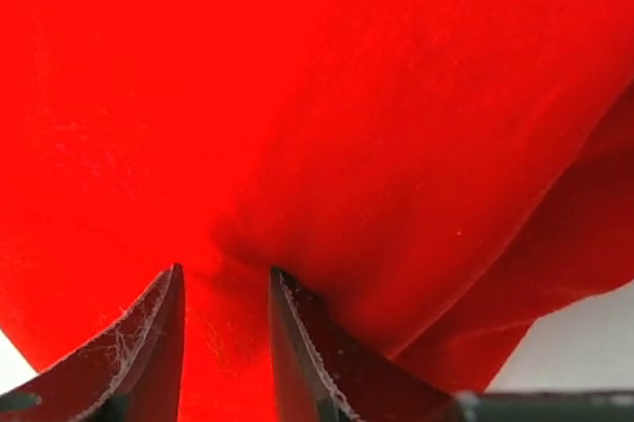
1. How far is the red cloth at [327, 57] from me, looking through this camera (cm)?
11.9cm
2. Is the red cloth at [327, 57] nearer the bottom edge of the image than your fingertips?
no
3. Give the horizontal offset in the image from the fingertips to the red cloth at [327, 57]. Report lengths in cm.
right by 2.0cm
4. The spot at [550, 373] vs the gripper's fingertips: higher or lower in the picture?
lower
